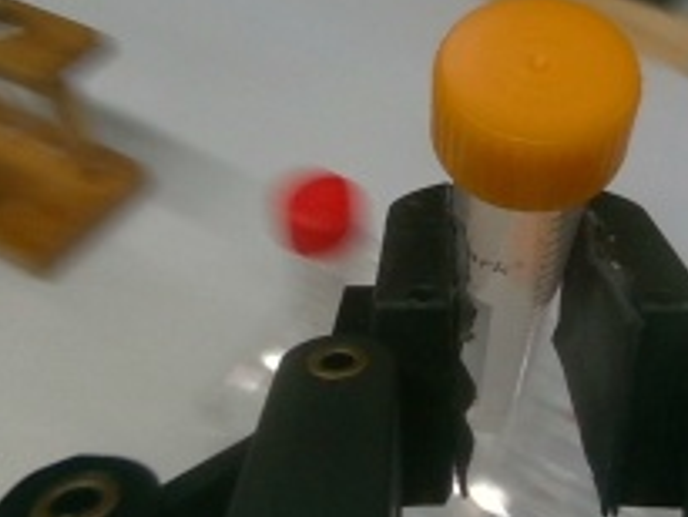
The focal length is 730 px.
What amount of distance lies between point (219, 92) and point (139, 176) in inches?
3.37

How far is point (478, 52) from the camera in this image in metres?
0.058

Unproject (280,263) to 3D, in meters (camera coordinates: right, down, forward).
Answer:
(-0.027, 0.002, 0.329)

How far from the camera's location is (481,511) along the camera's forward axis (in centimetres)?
24.4

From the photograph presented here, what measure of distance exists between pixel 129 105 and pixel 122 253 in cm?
10.5

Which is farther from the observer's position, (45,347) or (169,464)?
(45,347)

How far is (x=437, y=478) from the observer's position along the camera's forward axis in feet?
0.265

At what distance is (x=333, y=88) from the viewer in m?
0.408

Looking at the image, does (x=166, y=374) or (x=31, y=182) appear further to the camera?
(x=31, y=182)

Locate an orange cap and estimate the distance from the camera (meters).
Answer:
[535, 99], 0.055 meters

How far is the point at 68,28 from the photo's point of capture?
0.298m

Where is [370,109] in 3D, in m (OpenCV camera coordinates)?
(0.015, -0.082, 0.396)

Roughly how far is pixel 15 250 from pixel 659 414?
0.297 m

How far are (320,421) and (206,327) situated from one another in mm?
253

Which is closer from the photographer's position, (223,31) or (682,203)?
(682,203)

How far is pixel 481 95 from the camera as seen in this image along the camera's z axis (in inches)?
2.22

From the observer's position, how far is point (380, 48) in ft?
1.417

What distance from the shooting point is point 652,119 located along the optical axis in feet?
1.258
